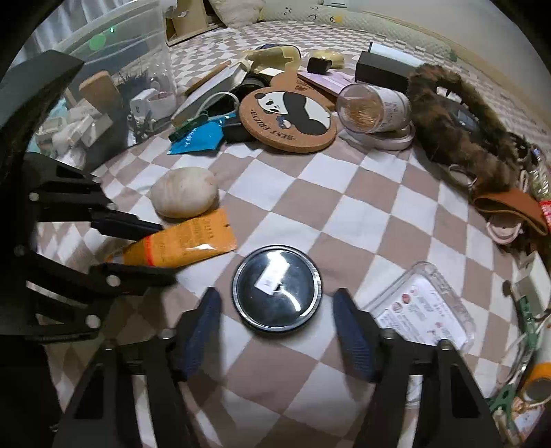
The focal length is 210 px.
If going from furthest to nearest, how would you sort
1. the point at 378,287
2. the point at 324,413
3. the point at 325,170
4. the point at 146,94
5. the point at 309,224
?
the point at 146,94 > the point at 325,170 > the point at 309,224 > the point at 378,287 > the point at 324,413

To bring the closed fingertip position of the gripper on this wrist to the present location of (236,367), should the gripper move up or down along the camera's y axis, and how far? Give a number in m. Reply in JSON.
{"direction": "down", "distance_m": 0.036}

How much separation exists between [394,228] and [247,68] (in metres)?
0.26

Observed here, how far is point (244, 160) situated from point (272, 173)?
31mm

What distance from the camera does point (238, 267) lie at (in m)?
0.12

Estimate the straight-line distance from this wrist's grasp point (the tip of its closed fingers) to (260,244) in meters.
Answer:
0.04

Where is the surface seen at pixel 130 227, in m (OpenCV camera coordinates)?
(-0.102, -0.006, 0.122)

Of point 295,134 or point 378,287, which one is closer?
point 378,287

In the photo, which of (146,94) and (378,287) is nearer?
(378,287)

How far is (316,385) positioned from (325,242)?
87 mm

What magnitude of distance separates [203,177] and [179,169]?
2.8cm

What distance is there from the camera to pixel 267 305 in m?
0.11

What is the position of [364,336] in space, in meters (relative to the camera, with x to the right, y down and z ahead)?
(0.036, 0.041, 0.075)

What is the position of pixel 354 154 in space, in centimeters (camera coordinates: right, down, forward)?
(7.0, -7.5, 17.4)

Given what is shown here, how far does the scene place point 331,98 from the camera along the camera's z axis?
0.682 ft

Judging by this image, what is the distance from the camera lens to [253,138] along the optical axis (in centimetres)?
18.6

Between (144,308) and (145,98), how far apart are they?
0.27 m

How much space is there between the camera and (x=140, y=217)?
15.7cm

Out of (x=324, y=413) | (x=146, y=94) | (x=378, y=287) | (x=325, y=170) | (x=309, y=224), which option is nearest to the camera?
(x=324, y=413)

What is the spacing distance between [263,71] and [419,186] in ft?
0.86

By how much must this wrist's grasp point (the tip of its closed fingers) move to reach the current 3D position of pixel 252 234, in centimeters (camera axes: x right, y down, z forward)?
(-1.7, -3.8, 1.1)

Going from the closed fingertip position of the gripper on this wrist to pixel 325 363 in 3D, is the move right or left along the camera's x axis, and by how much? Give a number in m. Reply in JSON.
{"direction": "right", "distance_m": 0.025}

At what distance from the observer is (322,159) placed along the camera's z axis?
17.1 centimetres

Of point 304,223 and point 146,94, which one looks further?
point 146,94

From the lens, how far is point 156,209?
0.15 metres

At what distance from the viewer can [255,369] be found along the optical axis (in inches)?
3.93

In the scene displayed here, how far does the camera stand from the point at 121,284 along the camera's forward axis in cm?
9.3
